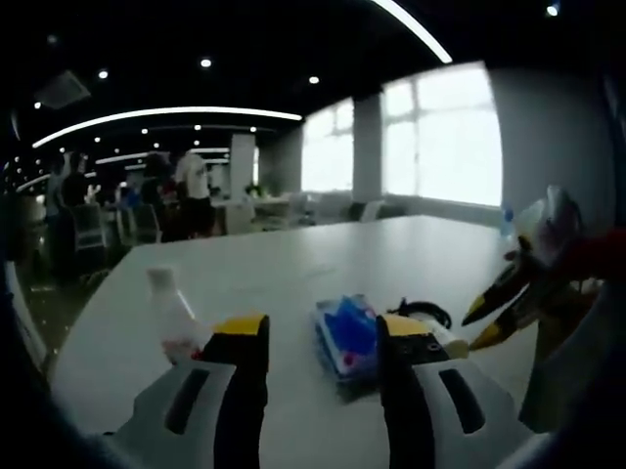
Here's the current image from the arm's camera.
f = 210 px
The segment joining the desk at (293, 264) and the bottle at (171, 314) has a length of 50.7 centimetres.
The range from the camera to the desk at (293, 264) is 64.7 centimetres.
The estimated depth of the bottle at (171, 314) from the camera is 14.4 centimetres.
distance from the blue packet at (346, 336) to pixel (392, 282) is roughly 28.8 centimetres
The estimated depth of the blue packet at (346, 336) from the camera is 27.0 centimetres.
